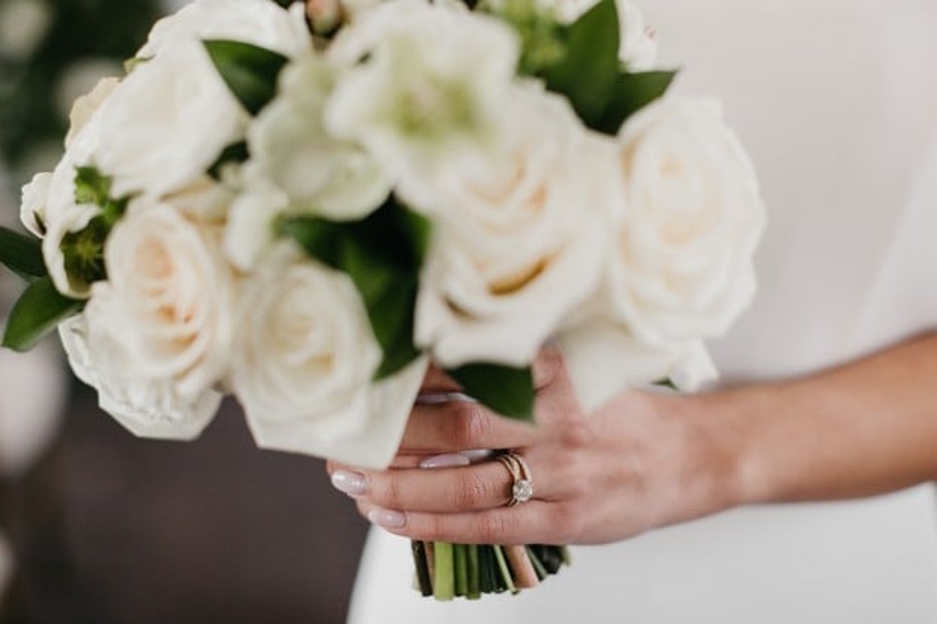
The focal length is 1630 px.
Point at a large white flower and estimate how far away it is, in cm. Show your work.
Location: (670, 253)
Opposite edges: (594, 407), (712, 101)
Size in pixels = √((712 - 594)² + (407 - 101)²) = 328 px
True size ≈ 8.4 cm
Distance from the camera = focal length · true size / size in pixels = 1630 · 8.4 / 328 = 41.7 cm
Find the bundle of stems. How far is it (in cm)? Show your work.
Location: (482, 568)
Opposite edges: (416, 571), (569, 562)
Size in pixels = √((569 - 416)² + (571 - 562)²) = 153 px
True size ≈ 5.4 cm
Distance from the camera = focal length · true size / size in pixels = 1630 · 5.4 / 153 = 57.5 cm
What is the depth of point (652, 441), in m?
0.588
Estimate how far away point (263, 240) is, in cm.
41.0
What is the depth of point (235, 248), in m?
0.408
